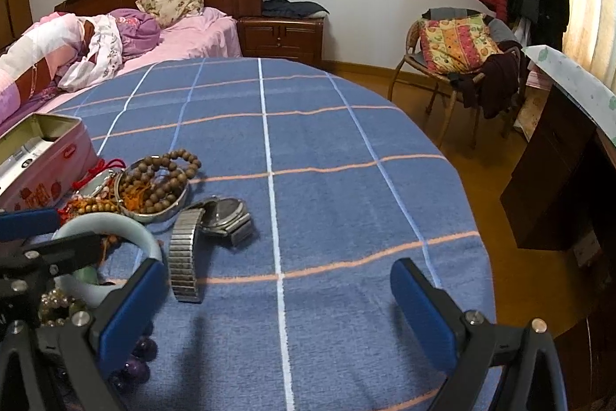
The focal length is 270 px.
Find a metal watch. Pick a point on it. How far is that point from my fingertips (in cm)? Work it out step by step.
Where the fingertips would meet: at (277, 257), depth ≈ 12.9 cm
Metal watch: at (225, 219), depth ≈ 16.4 cm
Ahead = object depth − fingertip depth = 16.4 − 12.9 = 3.5 cm
Right of the fingertips ≈ -3.1 cm
Down from the fingertips ≈ -1.4 cm
Distance = √(ahead² + right² + down²) = √(3.5² + (-3.1)² + (-1.4)²) = 4.9 cm
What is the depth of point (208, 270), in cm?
15.5
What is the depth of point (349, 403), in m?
0.09
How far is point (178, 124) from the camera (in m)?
0.27
